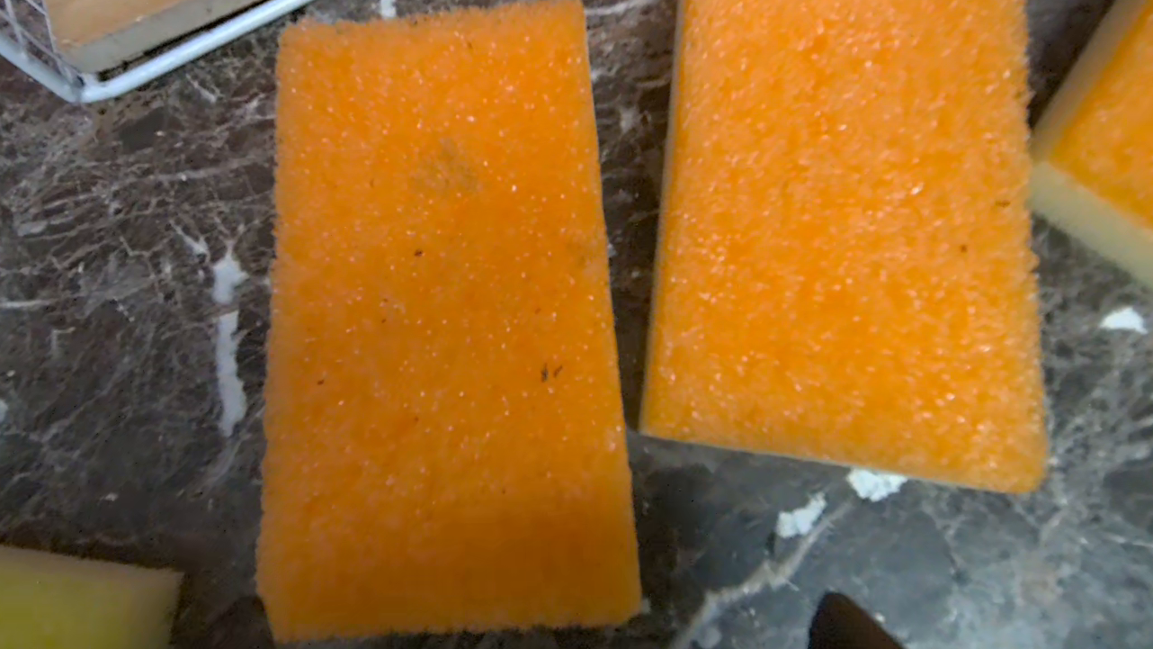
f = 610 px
### Would you say the rectangular orange sponge at (446, 459) is wider than 5 in?
No

### For a robot that picked up the shelved orange sponge at (842, 338), which way would it carry it to reach the rectangular orange sponge at (446, 459), left or right in the frame?
Left

### Which way in the image, up or down, should the robot move the shelved orange sponge at (842, 338) to put it at the rectangular orange sponge at (446, 459)?
Down

